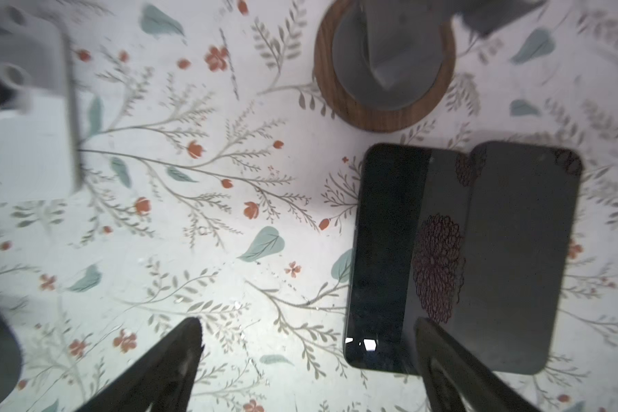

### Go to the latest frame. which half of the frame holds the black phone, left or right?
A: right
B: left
A: right

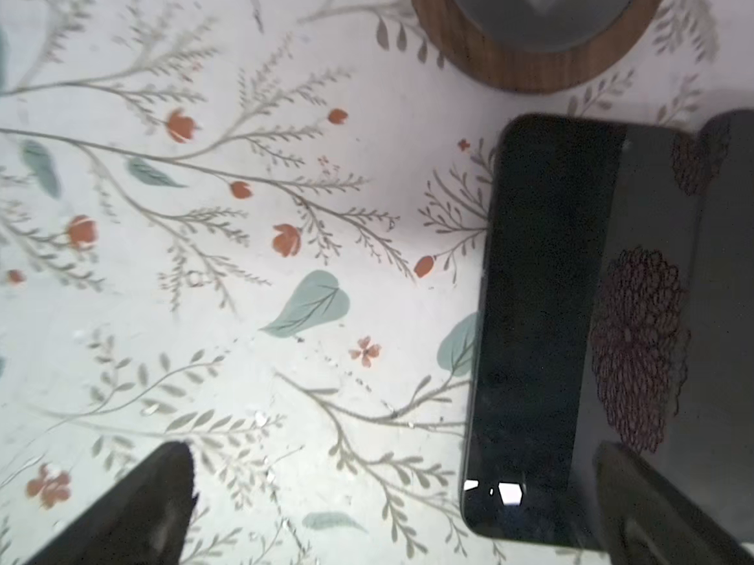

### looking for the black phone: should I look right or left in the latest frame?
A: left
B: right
B: right

